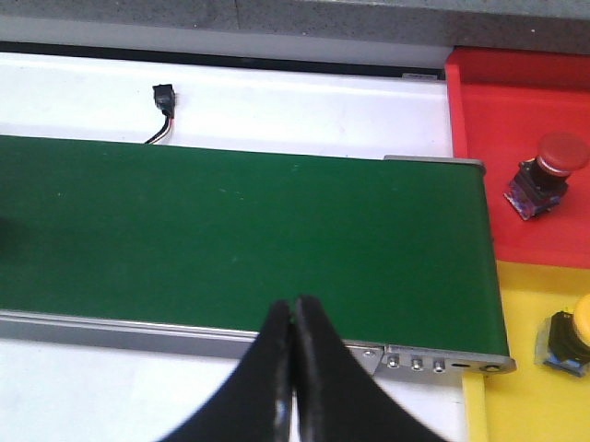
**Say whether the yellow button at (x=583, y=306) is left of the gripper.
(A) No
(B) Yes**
(A) No

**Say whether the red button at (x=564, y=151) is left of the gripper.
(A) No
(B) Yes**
(A) No

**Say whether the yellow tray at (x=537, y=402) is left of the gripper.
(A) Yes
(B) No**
(B) No

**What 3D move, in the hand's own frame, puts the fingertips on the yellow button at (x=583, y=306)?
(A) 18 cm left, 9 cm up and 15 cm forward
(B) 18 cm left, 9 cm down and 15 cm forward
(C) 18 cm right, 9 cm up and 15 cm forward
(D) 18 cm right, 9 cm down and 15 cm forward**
(D) 18 cm right, 9 cm down and 15 cm forward

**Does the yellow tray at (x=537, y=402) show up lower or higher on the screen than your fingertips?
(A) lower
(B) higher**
(A) lower

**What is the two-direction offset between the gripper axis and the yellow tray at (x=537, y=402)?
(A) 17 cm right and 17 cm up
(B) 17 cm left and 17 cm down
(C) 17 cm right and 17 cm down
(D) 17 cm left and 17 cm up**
(C) 17 cm right and 17 cm down

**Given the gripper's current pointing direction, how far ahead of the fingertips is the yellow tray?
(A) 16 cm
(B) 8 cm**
(A) 16 cm

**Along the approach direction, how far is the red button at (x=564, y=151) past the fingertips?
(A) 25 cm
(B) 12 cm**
(A) 25 cm

